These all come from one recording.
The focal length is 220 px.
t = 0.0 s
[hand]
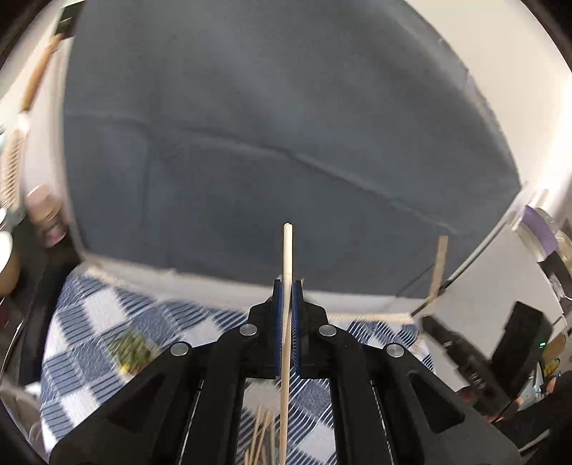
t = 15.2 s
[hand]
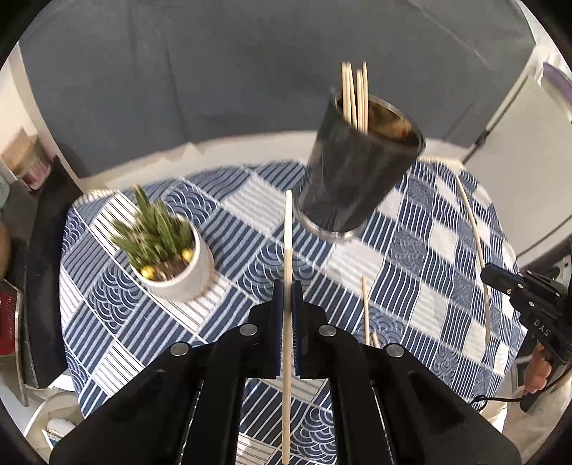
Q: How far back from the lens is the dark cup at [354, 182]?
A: The dark cup at [354, 182] sits about 8.0 inches away.
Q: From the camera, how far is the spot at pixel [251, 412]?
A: The camera is 6.9 inches from the spot at pixel [251, 412].
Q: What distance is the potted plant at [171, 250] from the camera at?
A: Its depth is about 6.6 inches.
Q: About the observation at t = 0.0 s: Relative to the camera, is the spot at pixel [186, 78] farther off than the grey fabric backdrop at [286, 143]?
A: No.
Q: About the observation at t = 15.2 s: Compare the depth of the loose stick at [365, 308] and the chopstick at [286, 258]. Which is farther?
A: It would be the loose stick.
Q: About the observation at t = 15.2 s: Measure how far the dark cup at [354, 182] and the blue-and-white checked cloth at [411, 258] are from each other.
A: My estimate is 7.4 inches.
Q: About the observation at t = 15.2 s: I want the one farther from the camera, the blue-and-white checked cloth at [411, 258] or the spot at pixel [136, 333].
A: Probably the blue-and-white checked cloth at [411, 258].
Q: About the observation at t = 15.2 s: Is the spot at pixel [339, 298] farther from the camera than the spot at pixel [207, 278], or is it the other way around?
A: The spot at pixel [339, 298] is farther.
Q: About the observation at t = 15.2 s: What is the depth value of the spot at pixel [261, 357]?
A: Maybe 2.7 inches.
